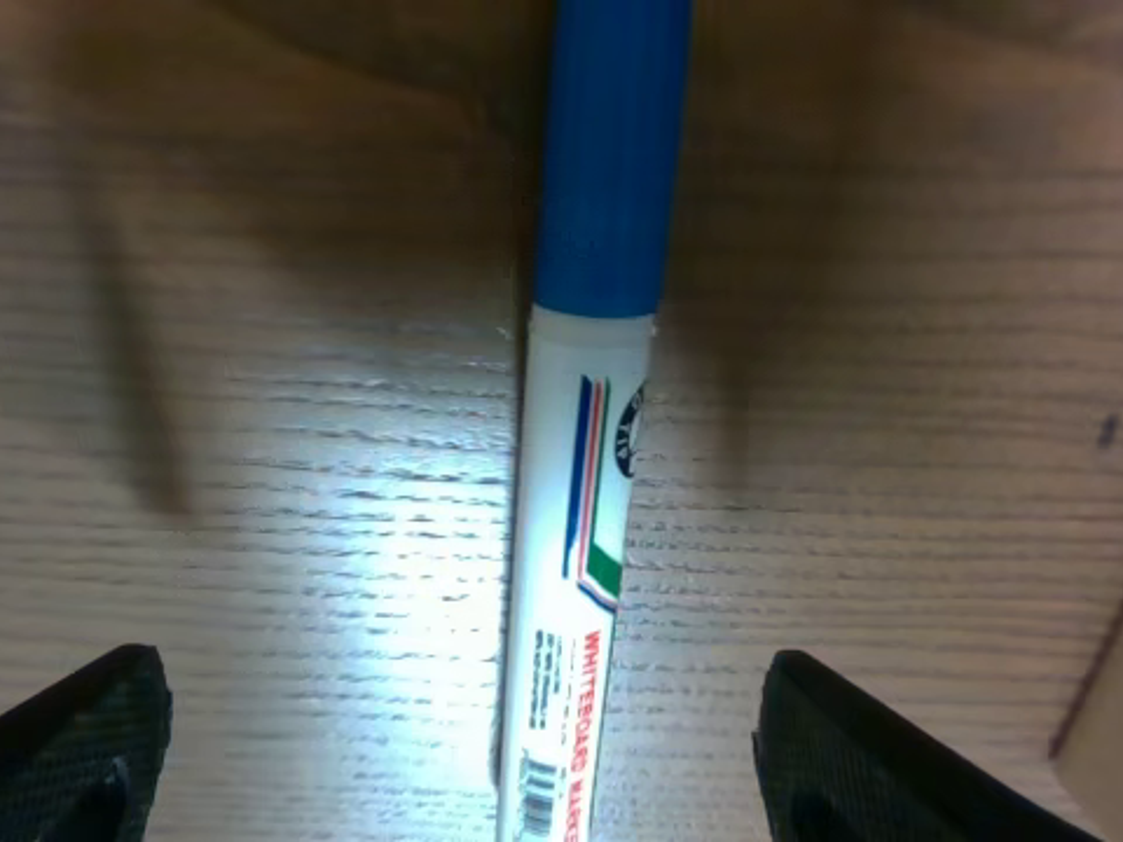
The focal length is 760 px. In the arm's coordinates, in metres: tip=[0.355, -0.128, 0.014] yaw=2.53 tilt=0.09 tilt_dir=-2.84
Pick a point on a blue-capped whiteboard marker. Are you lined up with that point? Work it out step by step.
Blue-capped whiteboard marker: pixel (555, 627)
Going straight down, the gripper lands at: (441, 594)
Offset right in the image ≈ 0.014 m
Offset up in the image ≈ 0.006 m (measured parallel to the ground, though from here the point appears below the landing spot)
Image right, in the arm's axes = (cos(yaw), sin(yaw)) = (cos(2.53), sin(2.53)) = (-0.819, 0.574)
Image up, in the arm's axes = (-sin(yaw), cos(yaw)) = (-0.574, -0.819)
Move = offset right × image right + offset up × image up = 0.014 × (-0.819, 0.574) + 0.006 × (-0.574, -0.819) = (-0.015, 0.003) m
New position = tip + move = (0.355, -0.128) + (-0.015, 0.003) = (0.340, -0.125) m
Length of the move = √((-0.015)² + 0.003²) = 0.015 m
Lined up (within 0.02 m)? 0.015 < 0.02, so yes
